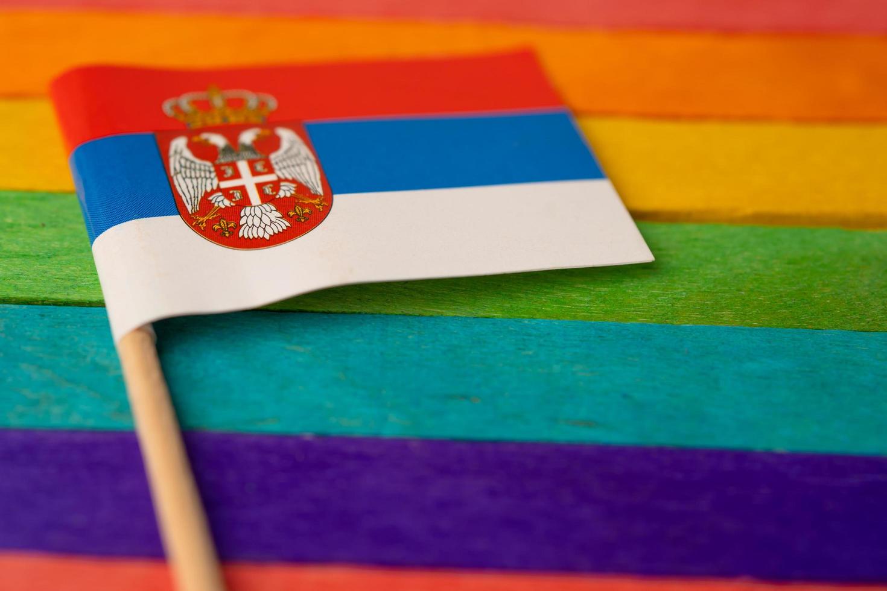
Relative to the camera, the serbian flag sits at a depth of 8 centimeters.
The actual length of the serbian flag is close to 3 centimeters.
